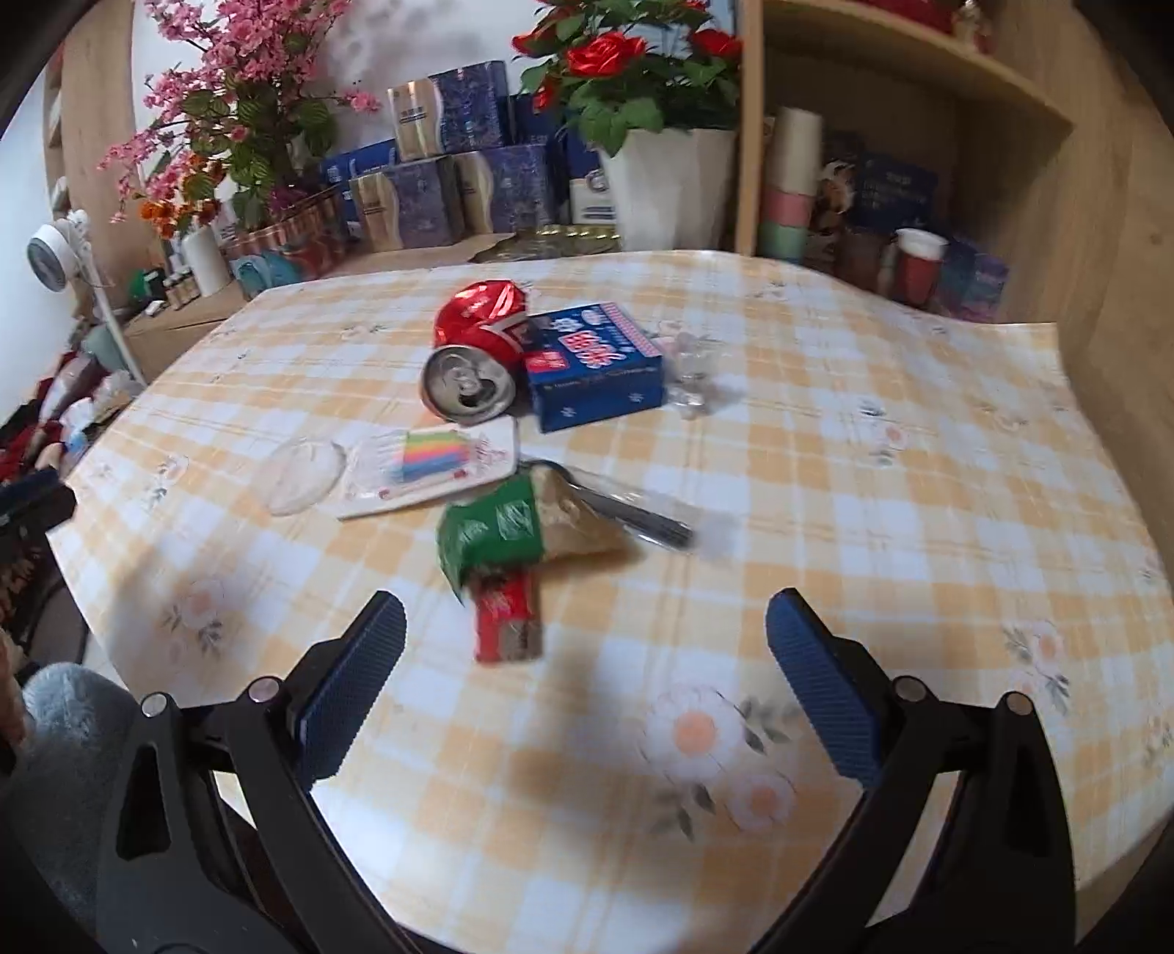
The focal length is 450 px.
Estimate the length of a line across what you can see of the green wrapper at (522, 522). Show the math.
True size ≈ 6.6 cm
Opposite edges: (438, 546), (585, 505)
Apparent size = √((585 − 438)² + (546 − 505)²) = 153 px
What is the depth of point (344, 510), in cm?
23.2
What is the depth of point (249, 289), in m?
0.660
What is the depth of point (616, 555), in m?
0.207
